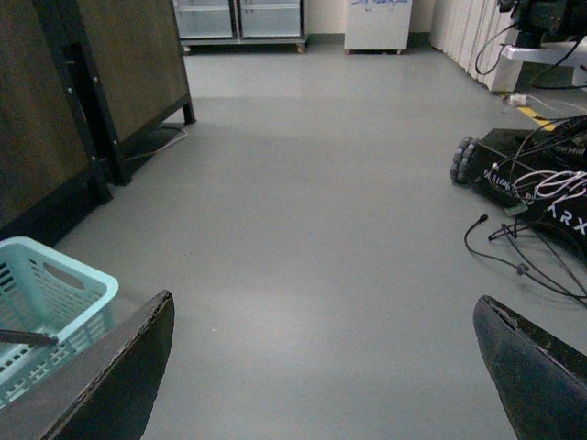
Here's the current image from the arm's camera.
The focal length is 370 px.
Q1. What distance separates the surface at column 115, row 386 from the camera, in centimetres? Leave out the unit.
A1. 7.1

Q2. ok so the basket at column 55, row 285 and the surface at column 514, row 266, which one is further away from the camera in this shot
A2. surface at column 514, row 266

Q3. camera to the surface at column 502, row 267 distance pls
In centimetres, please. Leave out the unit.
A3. 87.9

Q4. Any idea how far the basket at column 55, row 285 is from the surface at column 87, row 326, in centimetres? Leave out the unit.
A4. 18.6

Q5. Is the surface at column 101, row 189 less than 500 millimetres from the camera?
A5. No.

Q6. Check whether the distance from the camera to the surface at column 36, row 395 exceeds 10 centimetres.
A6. No.

